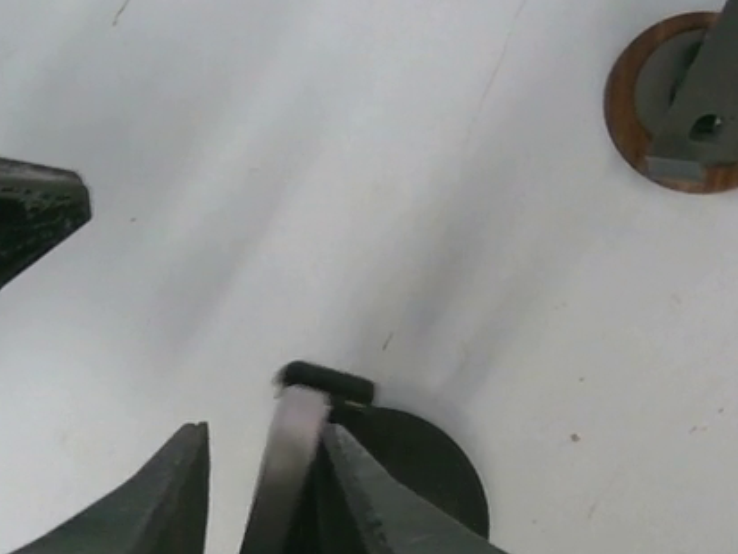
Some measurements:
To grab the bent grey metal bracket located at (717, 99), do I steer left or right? right
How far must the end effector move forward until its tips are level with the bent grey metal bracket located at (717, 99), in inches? 7.6
